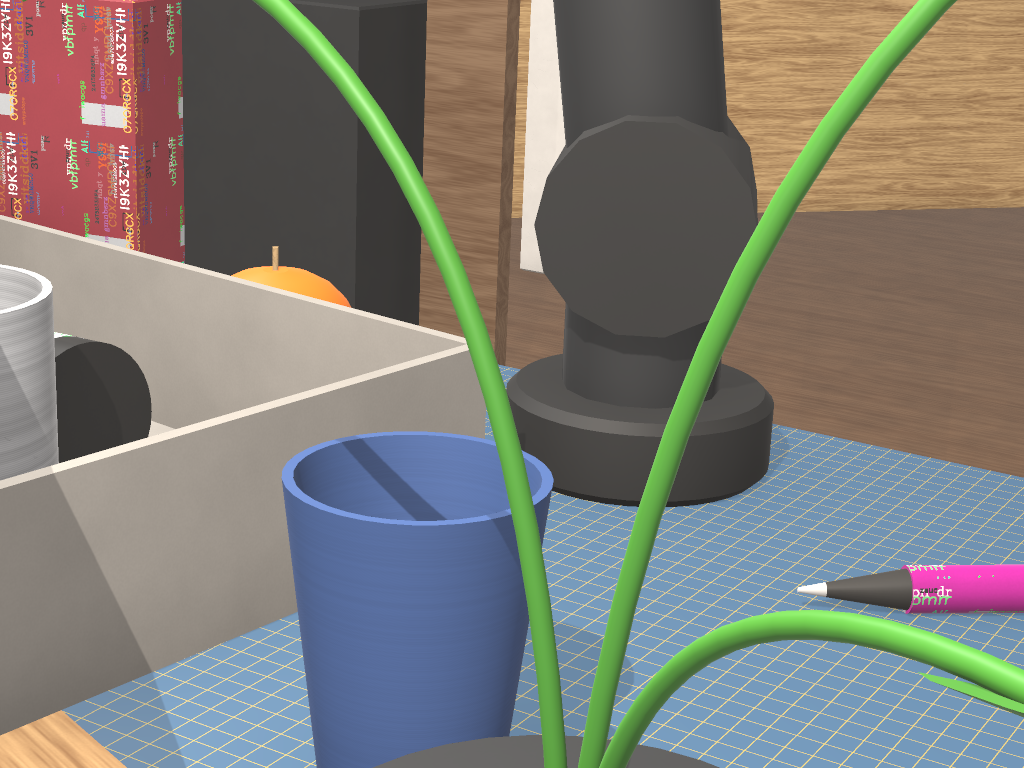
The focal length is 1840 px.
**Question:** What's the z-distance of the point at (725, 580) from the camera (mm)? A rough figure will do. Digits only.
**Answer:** 663

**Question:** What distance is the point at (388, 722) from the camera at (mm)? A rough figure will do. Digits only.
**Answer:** 475

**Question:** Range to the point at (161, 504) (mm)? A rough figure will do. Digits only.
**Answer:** 562

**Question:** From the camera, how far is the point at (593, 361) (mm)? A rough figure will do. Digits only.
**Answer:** 741

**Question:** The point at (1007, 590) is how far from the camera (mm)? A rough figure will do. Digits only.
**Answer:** 636

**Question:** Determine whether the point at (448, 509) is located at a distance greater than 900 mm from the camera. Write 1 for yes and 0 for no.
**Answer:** 0

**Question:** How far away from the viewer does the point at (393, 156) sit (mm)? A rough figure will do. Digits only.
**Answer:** 305

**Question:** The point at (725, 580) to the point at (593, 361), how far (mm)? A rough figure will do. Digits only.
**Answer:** 120

